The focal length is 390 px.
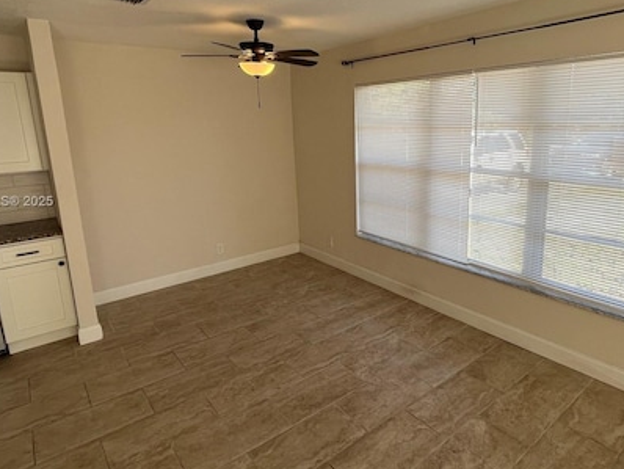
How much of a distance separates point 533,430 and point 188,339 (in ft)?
8.89

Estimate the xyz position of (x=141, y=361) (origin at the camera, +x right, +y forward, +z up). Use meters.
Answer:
(-1.30, 3.34, -0.97)

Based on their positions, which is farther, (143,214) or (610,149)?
(143,214)

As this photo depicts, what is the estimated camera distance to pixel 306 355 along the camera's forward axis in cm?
323

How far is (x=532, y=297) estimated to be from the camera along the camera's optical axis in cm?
290

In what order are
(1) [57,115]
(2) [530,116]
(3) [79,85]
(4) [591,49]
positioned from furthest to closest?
(3) [79,85]
(1) [57,115]
(2) [530,116]
(4) [591,49]

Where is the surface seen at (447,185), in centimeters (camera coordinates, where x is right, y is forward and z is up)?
(125, 341, 45)

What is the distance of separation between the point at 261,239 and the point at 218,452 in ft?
10.3

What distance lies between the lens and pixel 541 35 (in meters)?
2.43

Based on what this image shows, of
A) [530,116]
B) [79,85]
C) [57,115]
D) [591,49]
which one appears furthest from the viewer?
[79,85]

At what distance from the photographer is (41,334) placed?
3693 millimetres

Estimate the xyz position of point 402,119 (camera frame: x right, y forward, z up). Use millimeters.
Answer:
(906, 3685, 1140)

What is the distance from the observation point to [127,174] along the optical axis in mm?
4303

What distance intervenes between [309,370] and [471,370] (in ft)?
3.91

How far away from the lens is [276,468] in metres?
2.25

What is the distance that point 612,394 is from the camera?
2466mm

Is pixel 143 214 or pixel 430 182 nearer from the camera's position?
pixel 430 182

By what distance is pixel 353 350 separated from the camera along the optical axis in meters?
3.24

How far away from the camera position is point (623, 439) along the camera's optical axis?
7.02 ft

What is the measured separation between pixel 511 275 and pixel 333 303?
5.77ft

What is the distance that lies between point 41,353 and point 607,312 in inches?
171

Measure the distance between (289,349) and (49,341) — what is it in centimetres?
212

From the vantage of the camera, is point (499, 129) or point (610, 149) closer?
point (610, 149)
